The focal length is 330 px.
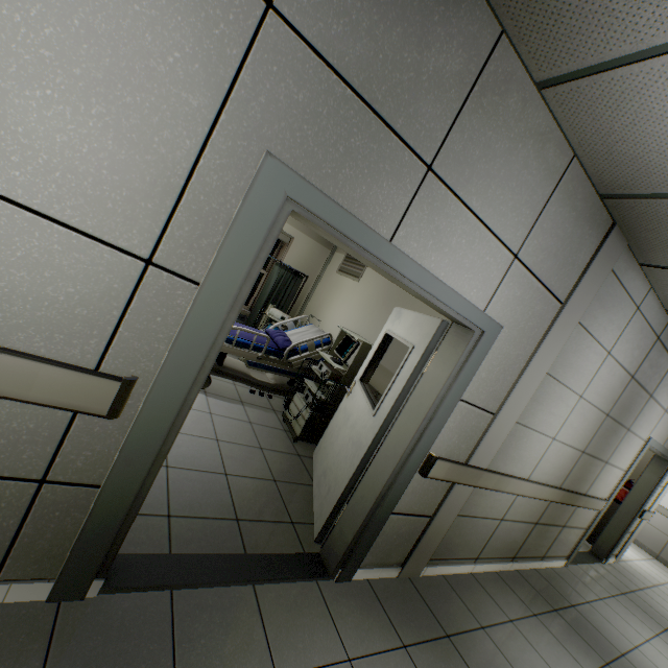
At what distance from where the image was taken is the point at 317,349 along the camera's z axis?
462 cm

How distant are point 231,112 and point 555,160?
1.92 meters

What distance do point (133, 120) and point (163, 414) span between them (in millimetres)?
1117

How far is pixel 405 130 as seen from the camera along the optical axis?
1539 mm

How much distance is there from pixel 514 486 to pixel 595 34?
329 cm

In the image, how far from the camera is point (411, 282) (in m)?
1.84

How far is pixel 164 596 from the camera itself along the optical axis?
178cm

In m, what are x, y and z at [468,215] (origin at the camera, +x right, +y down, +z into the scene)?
(0.75, -0.66, 1.87)

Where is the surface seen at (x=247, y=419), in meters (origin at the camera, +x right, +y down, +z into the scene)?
(-1.05, 1.04, 4.09)

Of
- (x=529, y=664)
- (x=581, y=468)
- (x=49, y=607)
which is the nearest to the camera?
(x=49, y=607)

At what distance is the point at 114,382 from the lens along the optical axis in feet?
4.26

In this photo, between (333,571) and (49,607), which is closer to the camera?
(49,607)

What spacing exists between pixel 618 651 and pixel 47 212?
5.86 metres

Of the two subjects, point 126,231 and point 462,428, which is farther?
point 462,428

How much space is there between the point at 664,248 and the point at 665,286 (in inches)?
28.4

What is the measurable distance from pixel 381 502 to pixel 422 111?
2383 millimetres

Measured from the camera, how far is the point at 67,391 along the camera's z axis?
4.06ft

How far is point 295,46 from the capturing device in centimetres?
124

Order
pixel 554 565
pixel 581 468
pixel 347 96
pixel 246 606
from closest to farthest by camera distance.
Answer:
pixel 347 96 → pixel 246 606 → pixel 581 468 → pixel 554 565

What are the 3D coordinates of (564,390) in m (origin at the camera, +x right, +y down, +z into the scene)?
(2.11, 0.52, 3.06)

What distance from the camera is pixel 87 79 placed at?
1.03 meters

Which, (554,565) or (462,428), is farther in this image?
(554,565)

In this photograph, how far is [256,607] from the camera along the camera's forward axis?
1969 mm
